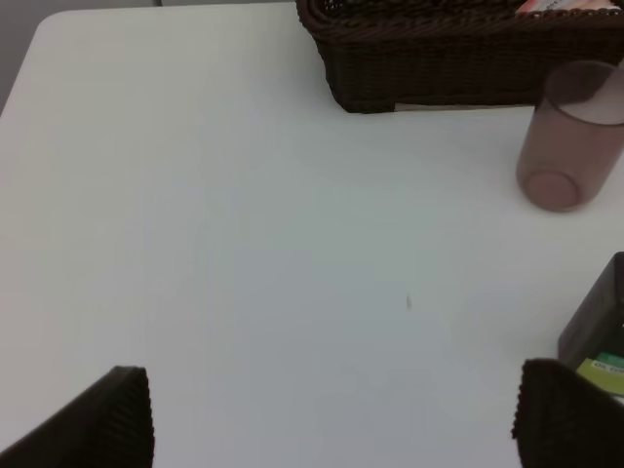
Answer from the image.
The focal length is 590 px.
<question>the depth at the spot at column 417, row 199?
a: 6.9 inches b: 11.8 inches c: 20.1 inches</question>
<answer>c: 20.1 inches</answer>
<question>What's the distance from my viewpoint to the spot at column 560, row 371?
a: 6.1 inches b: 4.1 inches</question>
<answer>b: 4.1 inches</answer>
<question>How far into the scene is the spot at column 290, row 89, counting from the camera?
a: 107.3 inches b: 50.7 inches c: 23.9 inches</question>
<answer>c: 23.9 inches</answer>
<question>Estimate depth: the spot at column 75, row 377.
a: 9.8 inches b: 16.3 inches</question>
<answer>b: 16.3 inches</answer>
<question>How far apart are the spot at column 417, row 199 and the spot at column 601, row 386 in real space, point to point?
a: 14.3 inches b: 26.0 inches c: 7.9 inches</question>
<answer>c: 7.9 inches</answer>
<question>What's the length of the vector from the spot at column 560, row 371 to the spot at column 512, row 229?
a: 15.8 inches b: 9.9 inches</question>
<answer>a: 15.8 inches</answer>
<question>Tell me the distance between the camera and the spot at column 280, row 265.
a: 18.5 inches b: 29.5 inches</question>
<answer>a: 18.5 inches</answer>
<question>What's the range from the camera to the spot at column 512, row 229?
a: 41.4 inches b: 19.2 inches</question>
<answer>b: 19.2 inches</answer>
